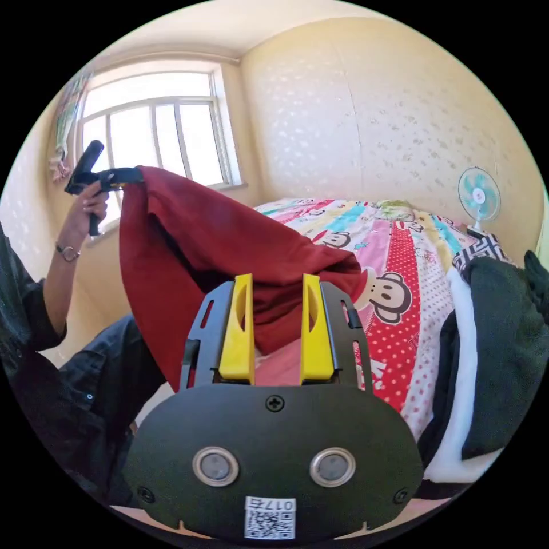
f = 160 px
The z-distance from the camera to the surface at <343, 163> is 119.6 cm.
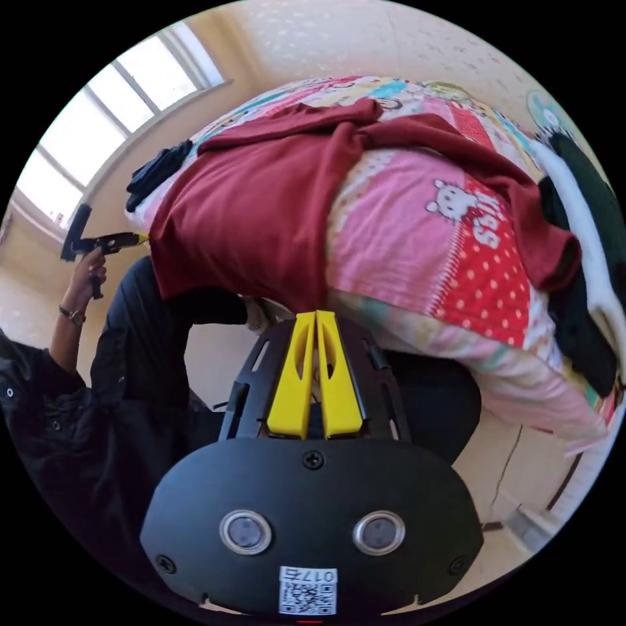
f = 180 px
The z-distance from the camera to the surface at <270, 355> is 8.6 cm.
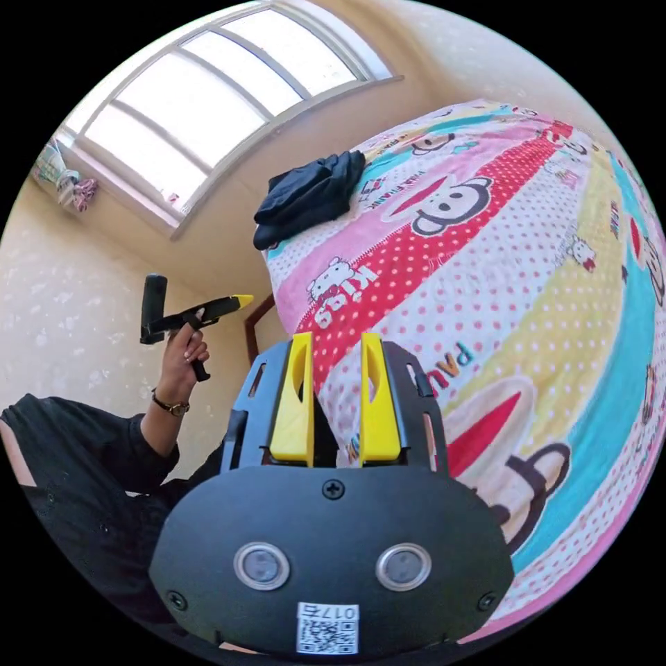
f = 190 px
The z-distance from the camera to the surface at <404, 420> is 6.8 cm.
